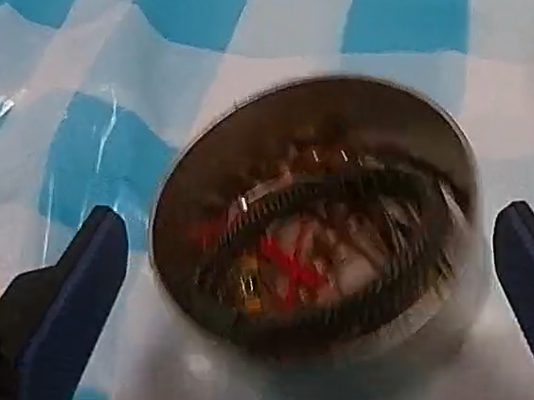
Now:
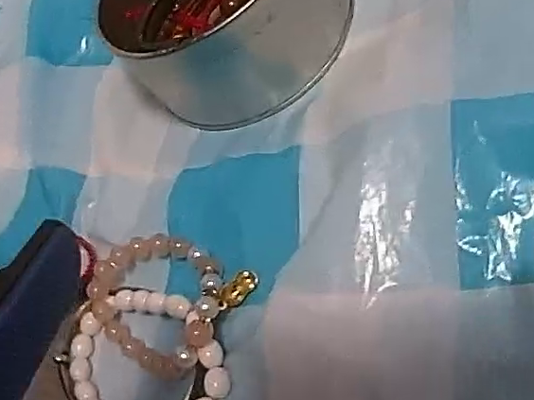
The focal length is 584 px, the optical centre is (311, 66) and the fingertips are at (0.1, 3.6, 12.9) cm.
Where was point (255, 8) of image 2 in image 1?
[388, 339]
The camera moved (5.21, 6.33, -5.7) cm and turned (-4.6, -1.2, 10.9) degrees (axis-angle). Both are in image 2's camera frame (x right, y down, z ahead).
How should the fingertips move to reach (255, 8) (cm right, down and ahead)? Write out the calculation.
Match in image 1: (388, 339)
Lens distortion: noticeable, but triangulation still works here
With the camera's turn undone = (388, 339) rotated by (4.6, 1.2, -10.9) degrees = (442, 265)
Parallax in y = 265 − 8 = 257 px
Pixels from centre = 265 − 66 = 199 px
Depth = (focal length × move down − pixels from centre × move ahead) / parallax = (584 × 6.33 − 199 × (-5.7)) / 257 = (3696.72 − (-1134.3)) / 257 = 4831.02 / 257 = 18.8 cm
Right of the camera = (x − centre x) × depth / focal length = (255 − 311) × 18.8 / 584 = -1.8 cm
Down from the camera = (y − centre y) × depth / focal length = (8 − 66) × 18.8 / 584 = -1.9 cm
From the fingertips = (right, down, depth) − fingertips = (-1.8, -1.9, 18.8) − (0.1, 3.6, 12.9) = (-1.9, -5.5, 5.9) cm
Between the fingers? no
